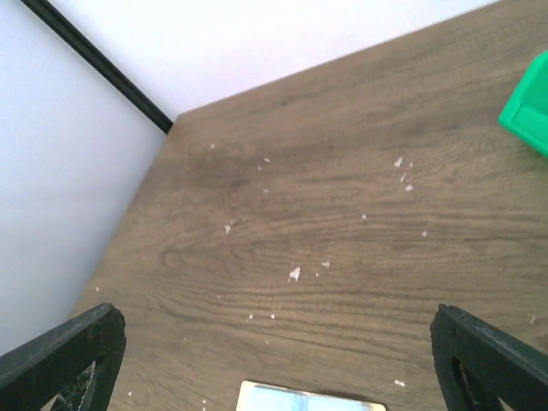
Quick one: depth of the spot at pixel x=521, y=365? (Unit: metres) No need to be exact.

0.06 m

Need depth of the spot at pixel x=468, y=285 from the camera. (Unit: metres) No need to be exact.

0.31 m

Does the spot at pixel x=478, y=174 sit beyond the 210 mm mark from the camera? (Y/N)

Y

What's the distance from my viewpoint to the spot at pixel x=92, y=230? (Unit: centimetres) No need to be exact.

77 cm

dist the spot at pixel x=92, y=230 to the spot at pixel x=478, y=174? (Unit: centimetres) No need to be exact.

76 cm

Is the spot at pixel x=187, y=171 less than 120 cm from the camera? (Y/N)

Y

